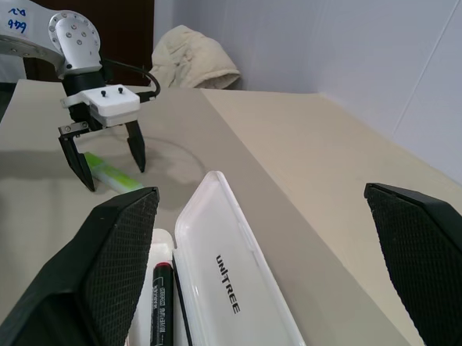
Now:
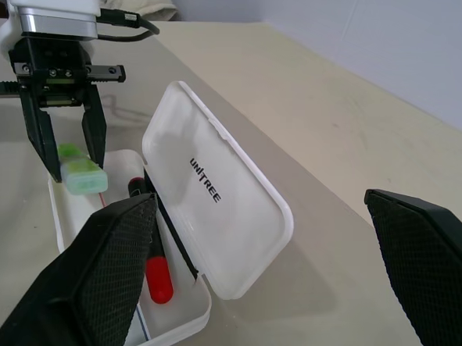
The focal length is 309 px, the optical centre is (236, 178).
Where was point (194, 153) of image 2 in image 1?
[221, 250]
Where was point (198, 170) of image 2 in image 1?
[223, 270]
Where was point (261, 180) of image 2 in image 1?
[280, 306]
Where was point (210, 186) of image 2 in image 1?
[231, 292]
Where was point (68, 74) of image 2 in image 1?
moved
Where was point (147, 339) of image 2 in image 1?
out of view
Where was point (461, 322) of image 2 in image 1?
on the gripper
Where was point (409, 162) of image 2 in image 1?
out of view
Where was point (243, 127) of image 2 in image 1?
[283, 208]
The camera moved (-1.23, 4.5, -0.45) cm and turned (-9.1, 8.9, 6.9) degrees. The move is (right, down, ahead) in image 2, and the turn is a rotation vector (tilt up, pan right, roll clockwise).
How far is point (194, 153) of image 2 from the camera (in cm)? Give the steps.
Match in image 1: (221, 250)
Lens distortion: small
Without the rotation = (221, 250) rotated by (9.1, -8.9, -6.9) degrees = (179, 205)
Shift in y = 205 - 153 = 52 px
Pixels from centre = 205 - 178 = 27 px
Depth = (focal length × move down - pixels from centre × move ahead) / shift = (309 × 4.5 - 27 × (-0.45)) / 52 = (1390.5 - (-12.15)) / 52 = 1402.65 / 52 = 27.0 cm
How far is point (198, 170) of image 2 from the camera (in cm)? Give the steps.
Match in image 1: (223, 270)
Lens distortion: small
Without the rotation = (223, 270) rotated by (9.1, -8.9, -6.9) degrees = (184, 223)
Shift in y = 223 - 170 = 53 px
Pixels from centre = 223 - 178 = 45 px
Depth = (focal length × move down - pixels from centre × move ahead) / shift = (309 × 4.5 - 45 × (-0.45)) / 53 = (1390.5 - (-20.25)) / 53 = 1410.75 / 53 = 26.6 cm
